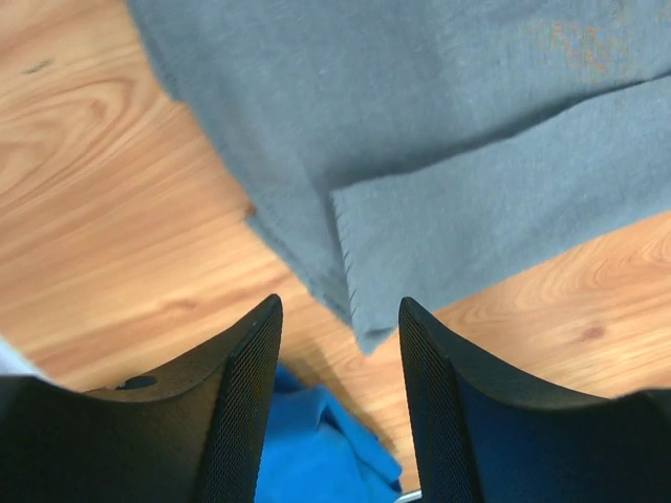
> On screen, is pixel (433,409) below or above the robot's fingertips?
below
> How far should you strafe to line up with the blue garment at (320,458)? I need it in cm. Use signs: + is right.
-1.3
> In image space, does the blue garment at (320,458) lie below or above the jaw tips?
below
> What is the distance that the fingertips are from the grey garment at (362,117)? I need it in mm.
96
